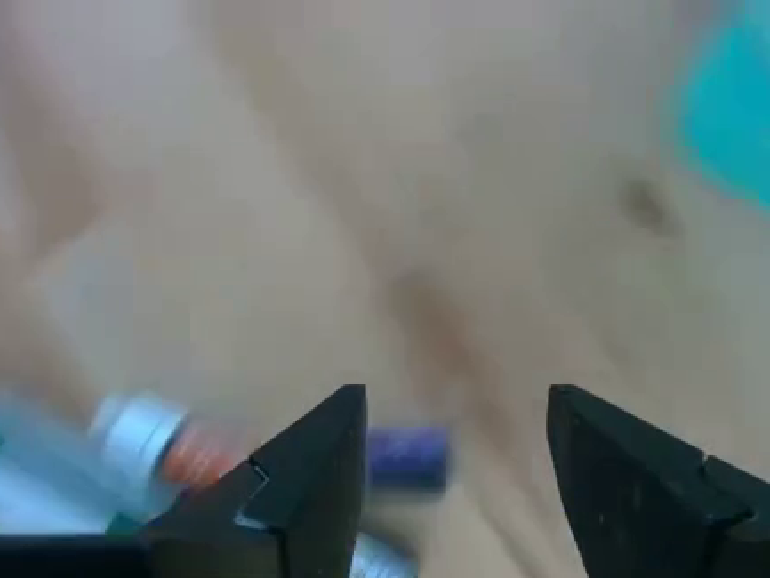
the white cap located at 139,420 horizontal side vs hand:
Left
Hand cam up/down from the tool axis for the white cap located at 139,420:
Down
fingertips to the white cap located at 139,420 along approach axis:
48 millimeters
